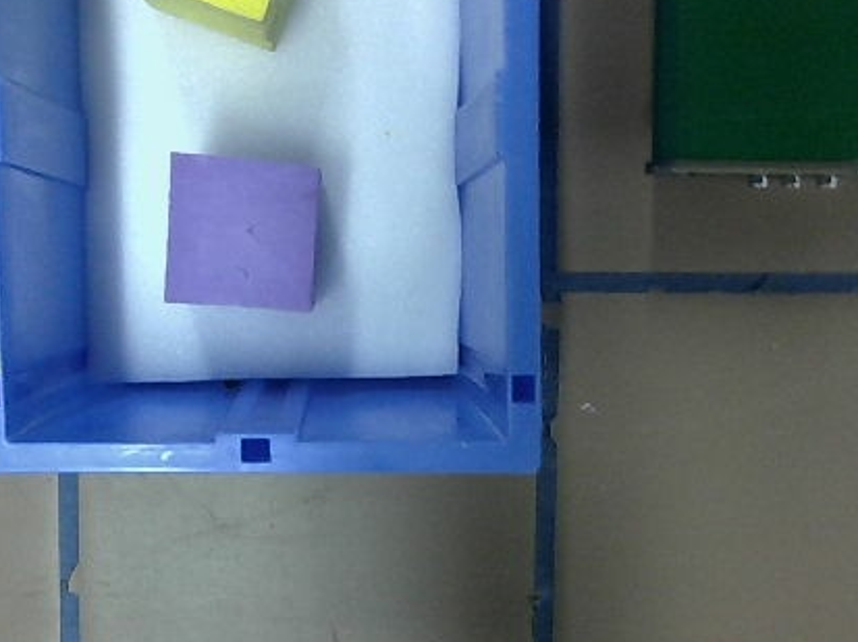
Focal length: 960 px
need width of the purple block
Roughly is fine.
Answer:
It's about 6 cm across.
